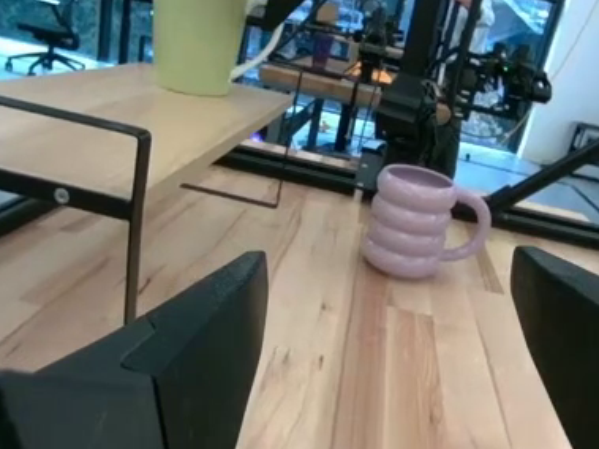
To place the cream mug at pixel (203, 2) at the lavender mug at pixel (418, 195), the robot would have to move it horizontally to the right in the image.
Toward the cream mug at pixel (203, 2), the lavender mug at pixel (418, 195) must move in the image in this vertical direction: up.
